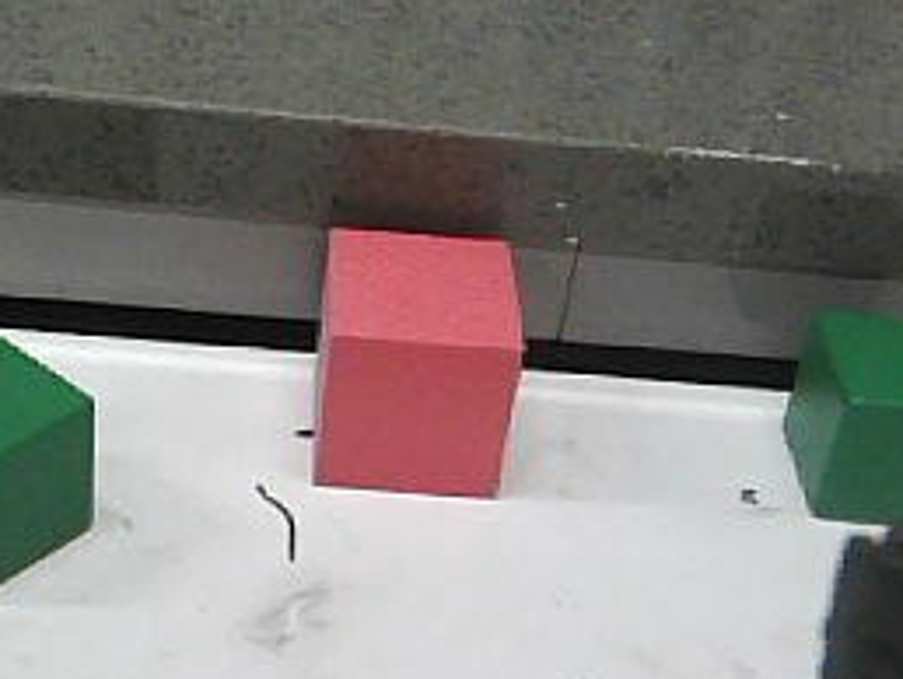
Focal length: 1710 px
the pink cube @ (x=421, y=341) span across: 6.0 centimetres
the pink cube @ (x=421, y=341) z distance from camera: 51.1 centimetres
